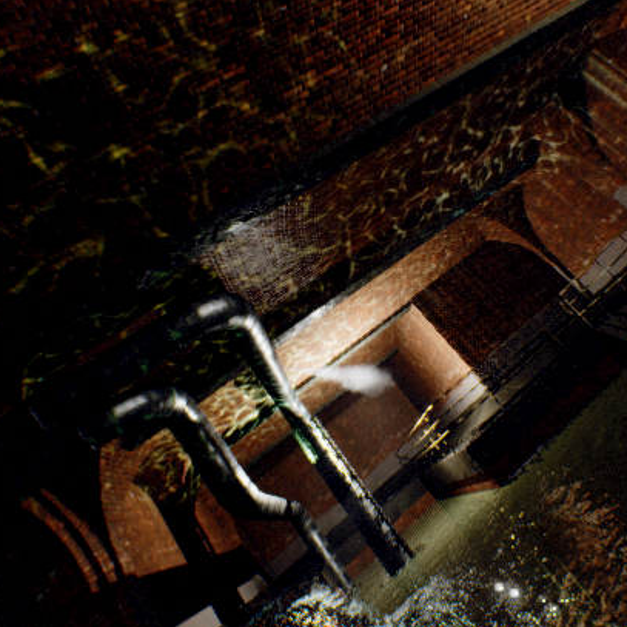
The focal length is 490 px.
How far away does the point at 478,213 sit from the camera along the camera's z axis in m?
14.8

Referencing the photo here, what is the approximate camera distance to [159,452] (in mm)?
13571

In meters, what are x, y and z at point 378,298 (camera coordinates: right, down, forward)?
(2.04, -0.53, 14.98)

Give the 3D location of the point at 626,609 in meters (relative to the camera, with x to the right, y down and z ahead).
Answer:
(6.77, 6.30, 10.69)

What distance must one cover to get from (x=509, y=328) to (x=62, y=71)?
14517 millimetres

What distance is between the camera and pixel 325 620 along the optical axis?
1079cm

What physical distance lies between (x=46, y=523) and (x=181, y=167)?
6558 millimetres

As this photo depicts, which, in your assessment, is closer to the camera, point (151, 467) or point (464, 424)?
point (151, 467)

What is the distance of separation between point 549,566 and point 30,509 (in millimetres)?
11427

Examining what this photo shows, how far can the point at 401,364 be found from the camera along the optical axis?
2227cm

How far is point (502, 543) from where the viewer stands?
1545 cm

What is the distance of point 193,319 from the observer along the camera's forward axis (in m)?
7.89

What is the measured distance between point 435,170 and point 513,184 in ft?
15.6

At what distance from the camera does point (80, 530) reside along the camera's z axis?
31.1ft

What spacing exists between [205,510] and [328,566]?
15.2 ft

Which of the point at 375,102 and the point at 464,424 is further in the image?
the point at 464,424

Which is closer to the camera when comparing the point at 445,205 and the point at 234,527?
the point at 445,205

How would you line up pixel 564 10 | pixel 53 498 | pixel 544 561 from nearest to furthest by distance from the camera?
1. pixel 564 10
2. pixel 53 498
3. pixel 544 561

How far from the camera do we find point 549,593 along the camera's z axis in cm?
1367

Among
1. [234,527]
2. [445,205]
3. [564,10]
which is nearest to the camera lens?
[564,10]

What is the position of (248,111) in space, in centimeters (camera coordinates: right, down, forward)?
(-74, -237, 565)

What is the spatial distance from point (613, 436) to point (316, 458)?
7.94 m

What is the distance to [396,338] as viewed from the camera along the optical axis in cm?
2037
